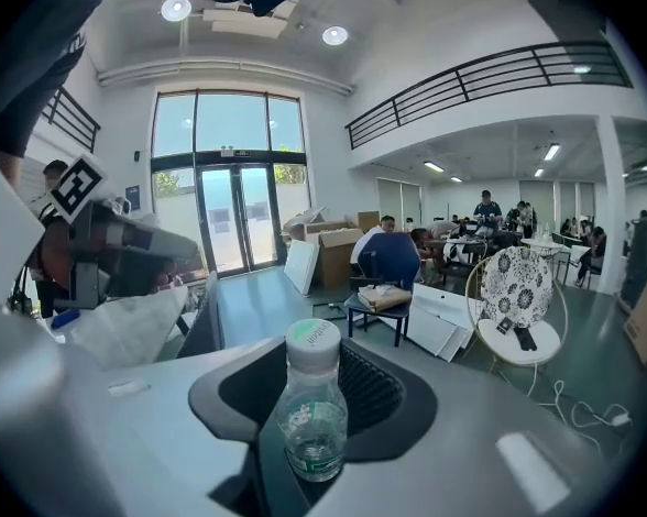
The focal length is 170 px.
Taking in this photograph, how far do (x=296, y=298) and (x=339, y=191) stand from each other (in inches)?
121.52

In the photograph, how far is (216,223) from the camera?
2961 mm

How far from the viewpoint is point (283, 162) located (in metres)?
3.45

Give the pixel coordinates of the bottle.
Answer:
(313, 416)

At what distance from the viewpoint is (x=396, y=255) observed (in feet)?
3.58

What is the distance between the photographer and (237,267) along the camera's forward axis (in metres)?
3.33

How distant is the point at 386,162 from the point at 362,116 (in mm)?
1492

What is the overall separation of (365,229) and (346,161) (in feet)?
7.78

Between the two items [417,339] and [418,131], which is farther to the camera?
[418,131]

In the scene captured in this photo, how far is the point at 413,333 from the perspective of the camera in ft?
3.65

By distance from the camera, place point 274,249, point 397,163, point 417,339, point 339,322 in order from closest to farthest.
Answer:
point 417,339
point 339,322
point 274,249
point 397,163

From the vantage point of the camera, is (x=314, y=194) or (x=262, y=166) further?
(x=314, y=194)

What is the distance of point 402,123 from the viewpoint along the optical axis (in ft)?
8.99

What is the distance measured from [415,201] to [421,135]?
4470mm

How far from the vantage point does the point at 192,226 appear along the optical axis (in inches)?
105.69

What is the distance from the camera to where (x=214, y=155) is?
263.2 centimetres

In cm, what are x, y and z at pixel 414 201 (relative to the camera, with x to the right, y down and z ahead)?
(380.4, -235.3, 630.7)

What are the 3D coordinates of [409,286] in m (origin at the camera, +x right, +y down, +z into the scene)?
(0.592, 0.192, 1.067)
